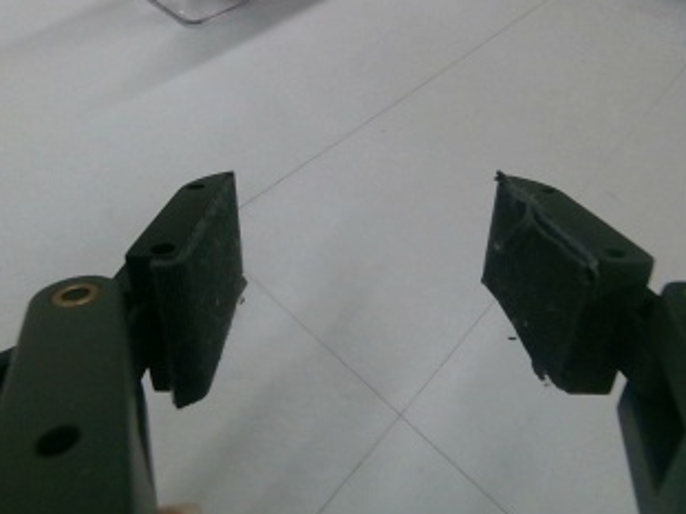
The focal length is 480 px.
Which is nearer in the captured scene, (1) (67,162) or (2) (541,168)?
(1) (67,162)

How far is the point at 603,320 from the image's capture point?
8.2 centimetres

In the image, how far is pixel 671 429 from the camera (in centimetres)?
6.9

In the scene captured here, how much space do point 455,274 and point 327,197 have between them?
0.190 ft

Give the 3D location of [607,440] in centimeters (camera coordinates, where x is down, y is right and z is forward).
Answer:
(5.7, 8.3, 15.1)

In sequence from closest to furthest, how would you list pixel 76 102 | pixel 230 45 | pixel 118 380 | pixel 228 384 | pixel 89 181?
pixel 118 380, pixel 228 384, pixel 89 181, pixel 76 102, pixel 230 45

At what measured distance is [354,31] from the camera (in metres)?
0.257

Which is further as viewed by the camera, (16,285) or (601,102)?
(601,102)

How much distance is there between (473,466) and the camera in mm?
141

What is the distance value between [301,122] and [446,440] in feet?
0.467

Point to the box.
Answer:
(197, 1)

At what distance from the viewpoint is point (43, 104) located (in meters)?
0.197

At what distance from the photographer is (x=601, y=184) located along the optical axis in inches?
8.53

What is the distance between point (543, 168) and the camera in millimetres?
217

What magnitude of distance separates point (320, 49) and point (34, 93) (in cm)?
13.3

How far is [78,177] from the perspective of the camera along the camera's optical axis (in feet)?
0.588

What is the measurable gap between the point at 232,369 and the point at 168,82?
14.0cm

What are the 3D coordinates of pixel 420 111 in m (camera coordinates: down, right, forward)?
(-0.069, 0.036, 0.227)
